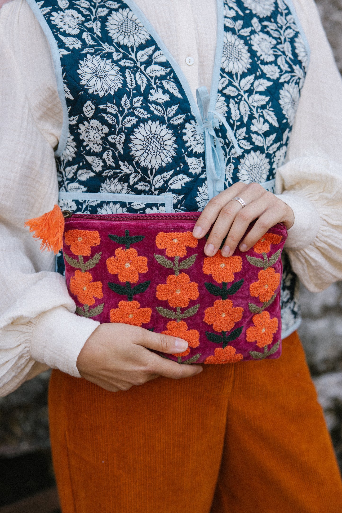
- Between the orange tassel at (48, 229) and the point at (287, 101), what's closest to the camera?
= orange tassel at (48, 229)
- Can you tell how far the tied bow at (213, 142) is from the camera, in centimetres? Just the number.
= 63.3
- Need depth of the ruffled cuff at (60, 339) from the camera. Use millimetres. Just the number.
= 601
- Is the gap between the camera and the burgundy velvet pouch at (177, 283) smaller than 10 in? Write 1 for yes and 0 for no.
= 0
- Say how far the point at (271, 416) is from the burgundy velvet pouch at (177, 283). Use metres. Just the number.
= 0.232
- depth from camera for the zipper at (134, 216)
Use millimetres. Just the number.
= 600
